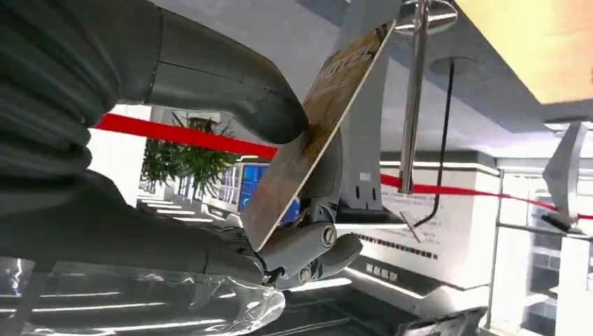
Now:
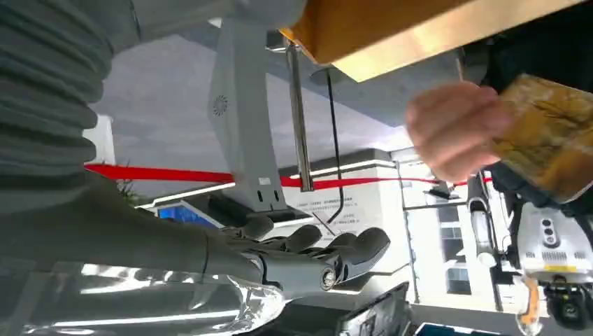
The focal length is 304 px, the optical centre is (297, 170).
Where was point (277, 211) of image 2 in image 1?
[371, 210]
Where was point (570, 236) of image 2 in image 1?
out of view
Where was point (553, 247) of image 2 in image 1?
out of view
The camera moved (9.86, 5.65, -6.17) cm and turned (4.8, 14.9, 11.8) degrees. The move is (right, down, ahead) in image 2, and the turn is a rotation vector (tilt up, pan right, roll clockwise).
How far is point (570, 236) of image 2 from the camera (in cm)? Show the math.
Same point in image 1: out of view, so can't triangulate
Depth ~ 133.9 cm
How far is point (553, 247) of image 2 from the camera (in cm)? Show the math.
Same point in image 1: out of view, so can't triangulate
Depth ~ 136.8 cm
